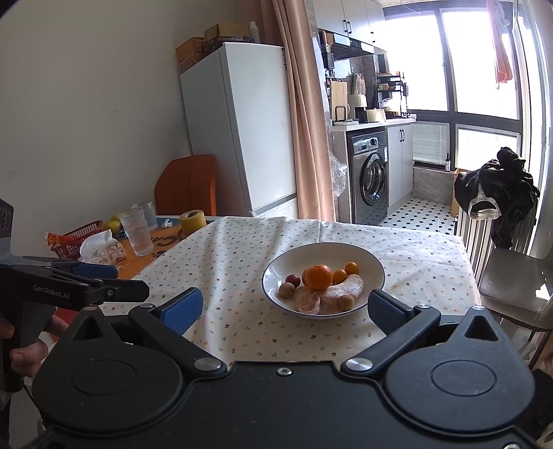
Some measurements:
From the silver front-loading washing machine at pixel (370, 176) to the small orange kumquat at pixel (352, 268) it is 66.0 in.
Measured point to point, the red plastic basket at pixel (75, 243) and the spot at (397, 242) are 36.5 in apart.
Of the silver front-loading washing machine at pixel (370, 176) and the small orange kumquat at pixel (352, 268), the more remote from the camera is the silver front-loading washing machine.
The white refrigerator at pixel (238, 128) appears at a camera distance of 43.9 in.
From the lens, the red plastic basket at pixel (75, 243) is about 24.6 in away.
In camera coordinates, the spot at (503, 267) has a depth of 30.8 in.
